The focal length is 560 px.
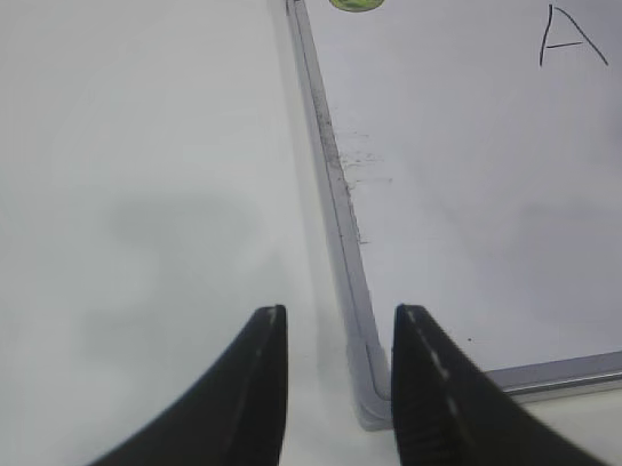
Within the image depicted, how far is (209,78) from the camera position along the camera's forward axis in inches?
18.80

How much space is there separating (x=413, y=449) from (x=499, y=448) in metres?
0.032

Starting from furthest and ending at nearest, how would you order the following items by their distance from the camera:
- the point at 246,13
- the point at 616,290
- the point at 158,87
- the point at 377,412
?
1. the point at 246,13
2. the point at 158,87
3. the point at 616,290
4. the point at 377,412

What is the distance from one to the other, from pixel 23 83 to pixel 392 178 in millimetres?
324

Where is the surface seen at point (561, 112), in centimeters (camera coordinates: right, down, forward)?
(19.6, -9.4, 43.0)

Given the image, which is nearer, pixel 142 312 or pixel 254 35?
pixel 142 312

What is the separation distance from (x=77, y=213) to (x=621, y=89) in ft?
1.402

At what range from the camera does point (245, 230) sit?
1.262ft

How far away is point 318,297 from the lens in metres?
0.352

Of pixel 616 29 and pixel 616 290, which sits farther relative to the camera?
pixel 616 29

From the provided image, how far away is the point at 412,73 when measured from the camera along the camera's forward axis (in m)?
0.464

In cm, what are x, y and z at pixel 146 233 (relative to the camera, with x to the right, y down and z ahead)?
(-11.1, 0.0, 38.6)

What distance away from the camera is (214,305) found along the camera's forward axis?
35.2 cm

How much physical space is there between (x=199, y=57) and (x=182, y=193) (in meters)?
0.155

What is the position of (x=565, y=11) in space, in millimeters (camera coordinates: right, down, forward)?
(236, -205, 507)

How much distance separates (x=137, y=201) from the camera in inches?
15.85

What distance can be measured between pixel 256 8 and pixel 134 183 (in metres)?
0.232

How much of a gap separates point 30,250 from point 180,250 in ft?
0.322

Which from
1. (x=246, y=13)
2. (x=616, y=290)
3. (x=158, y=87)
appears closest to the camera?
(x=616, y=290)

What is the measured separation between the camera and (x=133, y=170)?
0.420 metres

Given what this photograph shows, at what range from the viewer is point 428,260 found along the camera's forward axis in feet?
1.169

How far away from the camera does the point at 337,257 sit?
1.189 ft
